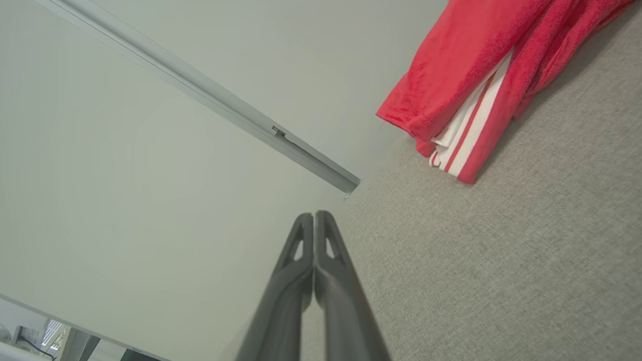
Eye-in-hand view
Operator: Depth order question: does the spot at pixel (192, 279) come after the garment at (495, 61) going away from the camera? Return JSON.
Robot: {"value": true}
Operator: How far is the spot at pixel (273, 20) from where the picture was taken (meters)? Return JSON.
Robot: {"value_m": 0.607}
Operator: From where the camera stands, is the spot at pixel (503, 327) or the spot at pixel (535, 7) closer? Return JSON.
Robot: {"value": "spot at pixel (503, 327)"}
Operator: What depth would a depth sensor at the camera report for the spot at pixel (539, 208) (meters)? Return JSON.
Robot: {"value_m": 0.188}
